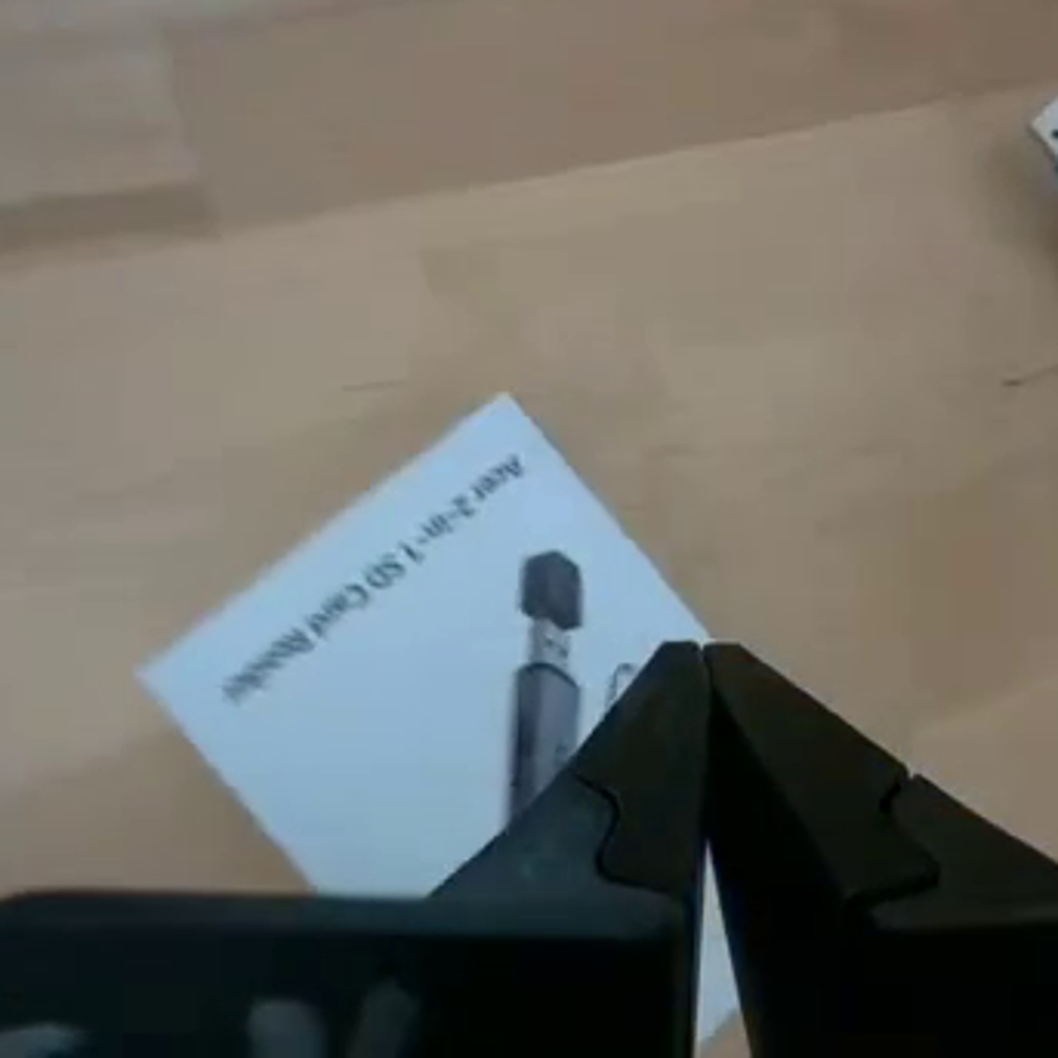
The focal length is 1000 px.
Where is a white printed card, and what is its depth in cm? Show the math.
Location: (390, 655)
Edges: (252, 807), (613, 518)
Size in pixels = √((613 - 252)² + (807 - 518)²) = 462 px
Real size ≈ 8.3 cm
Depth = focal length × real size / size in pixels = 1000 × 8.3 / 462 = 18.0 cm
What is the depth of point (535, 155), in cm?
22.3
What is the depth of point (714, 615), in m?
0.21
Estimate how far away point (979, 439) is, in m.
0.24
